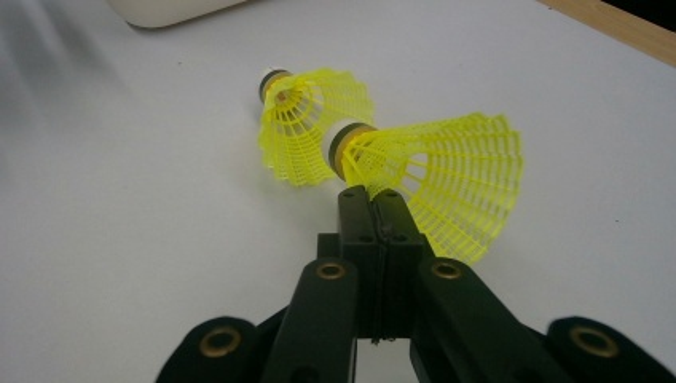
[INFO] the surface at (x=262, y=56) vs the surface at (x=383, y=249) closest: the surface at (x=383, y=249)
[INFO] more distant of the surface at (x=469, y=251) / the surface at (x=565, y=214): the surface at (x=565, y=214)
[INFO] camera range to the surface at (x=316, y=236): 0.179 meters
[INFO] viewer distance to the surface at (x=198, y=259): 0.171 meters
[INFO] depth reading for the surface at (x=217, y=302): 0.160 meters
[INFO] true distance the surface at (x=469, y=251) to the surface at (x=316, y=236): 0.075 meters
